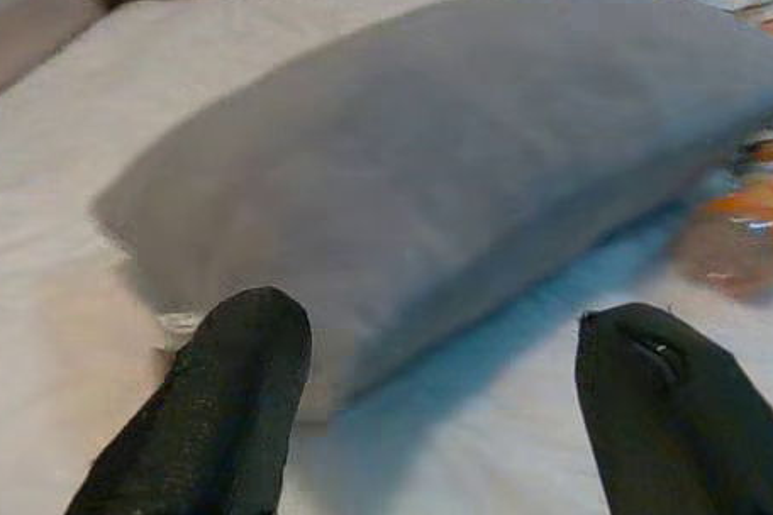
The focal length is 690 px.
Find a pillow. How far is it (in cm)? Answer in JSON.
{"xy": [467, 141], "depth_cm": 32.2}
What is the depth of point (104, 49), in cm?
94.5
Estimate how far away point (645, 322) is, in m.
0.087
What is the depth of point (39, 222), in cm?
55.8
